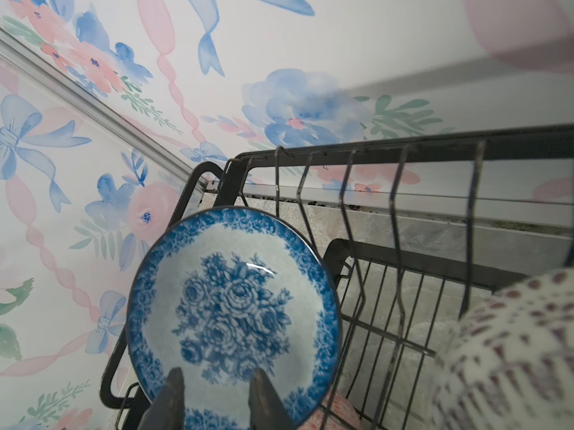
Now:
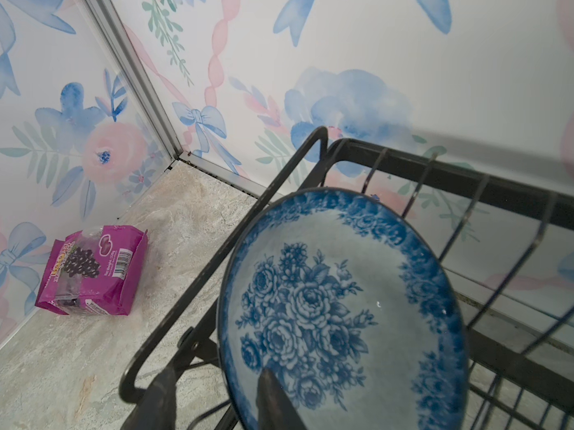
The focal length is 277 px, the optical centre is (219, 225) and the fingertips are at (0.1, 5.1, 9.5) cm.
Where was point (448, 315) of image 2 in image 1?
[322, 277]
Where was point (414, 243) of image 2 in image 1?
[281, 228]
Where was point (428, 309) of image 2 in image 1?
[312, 276]
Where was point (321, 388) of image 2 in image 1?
[257, 362]
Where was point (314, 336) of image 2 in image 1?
[248, 322]
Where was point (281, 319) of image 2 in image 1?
[218, 316]
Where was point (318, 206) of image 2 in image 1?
[200, 226]
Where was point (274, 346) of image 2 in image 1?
[215, 339]
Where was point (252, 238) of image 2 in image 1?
[149, 271]
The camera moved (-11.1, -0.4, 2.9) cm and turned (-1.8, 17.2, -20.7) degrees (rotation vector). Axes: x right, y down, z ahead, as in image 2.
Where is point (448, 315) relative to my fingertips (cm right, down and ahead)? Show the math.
In image 1: (322, 277)
Lens distortion: small
Corrected for the turn = (322, 277) rotated by (1.8, -17.2, 20.7) degrees = (214, 282)
Parallax in x = 214 - 448 = -234 px
Pixels from centre = 214 - 219 = -5 px
Depth = (focal length * move right - pixels from centre * move ahead) / parallax = (277 * (-11.1) - (-5) * 2.9) / (-234) = (-3074.7 - (-14.5)) / (-234) = -3060.2 / (-234) = 13.1 cm
Right of the camera: about 10.9 cm
Down from the camera: about 4.0 cm
From the fingertips = (right, down, depth) - fingertips = (10.9, 4.0, 13.1) - (0.1, 5.1, 9.5) = (10.8, -1.1, 3.6) cm
Is that point where the fingertips would close? no
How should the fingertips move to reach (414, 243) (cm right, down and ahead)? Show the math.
In image 1: (281, 228)
Lens distortion: small
Corrected for the turn = (281, 228) rotated by (1.8, -17.2, 20.7) degrees = (195, 226)
Parallax in x = 195 - 414 = -219 px
Pixels from centre = 195 - 219 = -24 px
Depth = (focal length * move right - pixels from centre * move ahead) / parallax = (277 * (-11.1) - (-24) * 2.9) / (-219) = (-3074.7 - (-69.6)) / (-219) = -3005.1 / (-219) = 13.7 cm
Right of the camera = (x - centre x) * depth / focal length = (414 - 219) * 13.7 / 277 = 9.6 cm
Down from the camera = (y - centre y) * depth / focal length = (243 - 225) * 13.7 / 277 = 0.9 cm
From the fingertips = (right, down, depth) - fingertips = (9.6, 0.9, 13.7) - (0.1, 5.1, 9.5) = (9.5, -4.2, 4.2) cm
Is that point where the fingertips would close? no
